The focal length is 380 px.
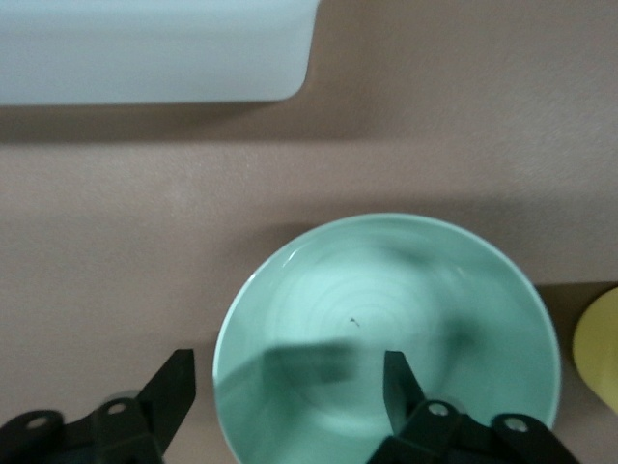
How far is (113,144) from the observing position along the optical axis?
164 millimetres

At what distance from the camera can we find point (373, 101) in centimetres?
16.2

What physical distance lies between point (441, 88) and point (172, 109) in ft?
0.385

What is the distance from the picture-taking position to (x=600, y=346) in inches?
6.14

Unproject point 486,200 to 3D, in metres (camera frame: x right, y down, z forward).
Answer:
(0.078, -0.016, 0.167)

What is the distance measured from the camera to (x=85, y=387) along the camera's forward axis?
178 mm

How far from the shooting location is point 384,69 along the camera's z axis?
16.0cm

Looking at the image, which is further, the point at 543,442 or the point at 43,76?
the point at 43,76

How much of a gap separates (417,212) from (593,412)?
13.0cm

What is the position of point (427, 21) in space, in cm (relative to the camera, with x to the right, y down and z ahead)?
(4.9, -9.1, 15.8)

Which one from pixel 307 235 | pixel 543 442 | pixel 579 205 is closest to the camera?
pixel 543 442

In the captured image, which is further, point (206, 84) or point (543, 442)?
point (206, 84)

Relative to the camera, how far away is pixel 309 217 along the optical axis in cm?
16.8

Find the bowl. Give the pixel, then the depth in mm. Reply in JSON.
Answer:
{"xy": [386, 309], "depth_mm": 171}

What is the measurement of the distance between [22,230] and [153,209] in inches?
2.41

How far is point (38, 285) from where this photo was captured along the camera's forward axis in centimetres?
17.2

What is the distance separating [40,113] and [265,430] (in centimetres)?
16.6

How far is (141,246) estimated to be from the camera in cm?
17.0
